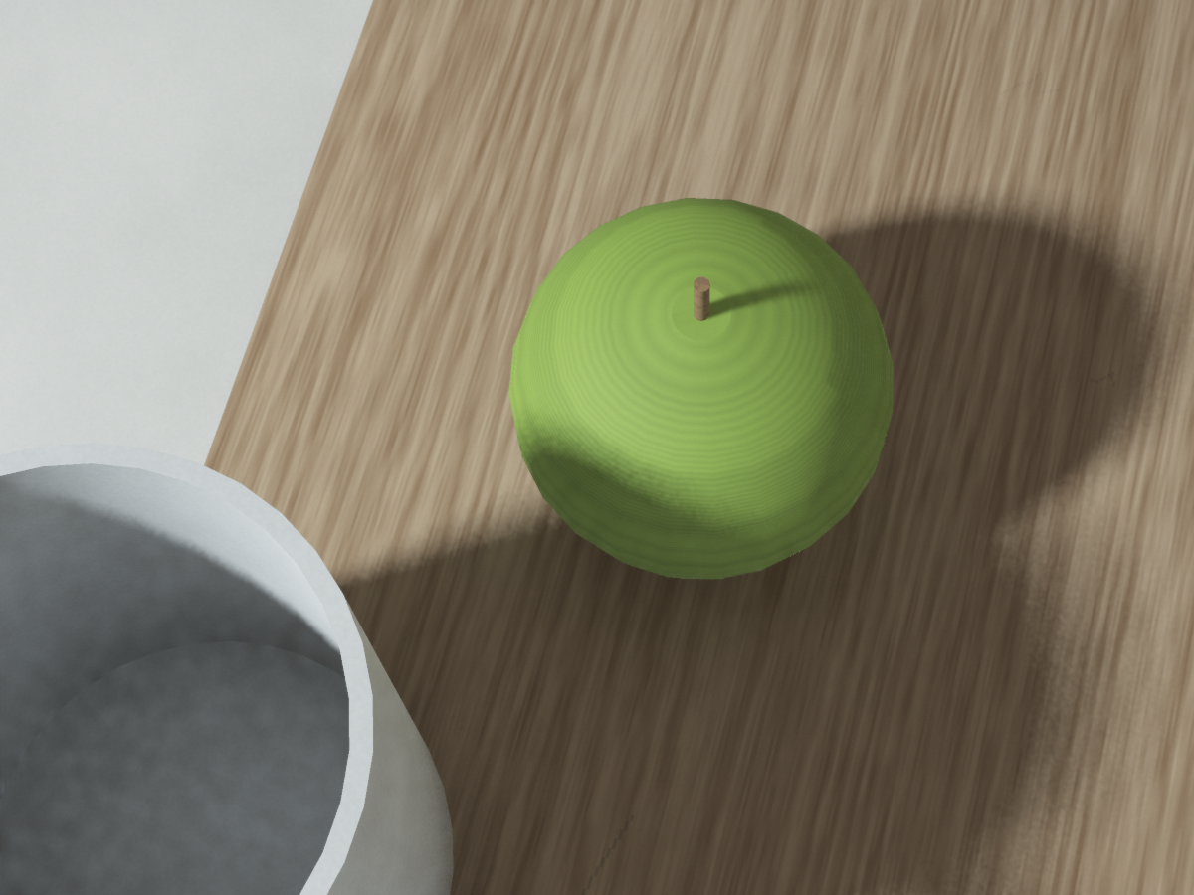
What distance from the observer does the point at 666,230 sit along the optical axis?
0.317 meters

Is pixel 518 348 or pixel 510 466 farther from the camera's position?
pixel 510 466

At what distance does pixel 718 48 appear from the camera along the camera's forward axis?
0.392m

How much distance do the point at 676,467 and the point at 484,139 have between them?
0.354ft

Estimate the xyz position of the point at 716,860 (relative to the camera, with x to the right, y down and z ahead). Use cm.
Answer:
(2.0, 6.9, 33.5)

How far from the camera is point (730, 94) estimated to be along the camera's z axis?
38.8 cm

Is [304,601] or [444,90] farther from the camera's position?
[444,90]

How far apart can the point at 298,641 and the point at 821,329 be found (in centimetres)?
10.3

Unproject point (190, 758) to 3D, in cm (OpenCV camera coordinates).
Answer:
(-6.9, 5.3, 34.1)

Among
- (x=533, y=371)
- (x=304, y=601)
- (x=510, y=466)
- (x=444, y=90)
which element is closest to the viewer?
(x=304, y=601)

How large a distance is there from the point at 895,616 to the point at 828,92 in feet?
0.347

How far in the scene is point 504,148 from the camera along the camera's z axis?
1.267 ft

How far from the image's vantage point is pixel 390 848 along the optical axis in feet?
0.893

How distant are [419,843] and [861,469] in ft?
0.299

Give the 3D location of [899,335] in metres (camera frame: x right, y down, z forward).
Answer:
(0.056, -0.021, 0.368)

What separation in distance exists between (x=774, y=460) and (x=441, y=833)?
0.266 feet

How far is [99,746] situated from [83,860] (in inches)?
0.77

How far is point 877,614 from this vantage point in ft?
1.145

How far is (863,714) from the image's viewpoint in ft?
1.124

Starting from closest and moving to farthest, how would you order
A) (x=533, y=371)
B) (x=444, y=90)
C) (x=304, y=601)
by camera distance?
(x=304, y=601)
(x=533, y=371)
(x=444, y=90)

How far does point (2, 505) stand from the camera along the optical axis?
0.276 metres

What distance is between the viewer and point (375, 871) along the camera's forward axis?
10.49 inches
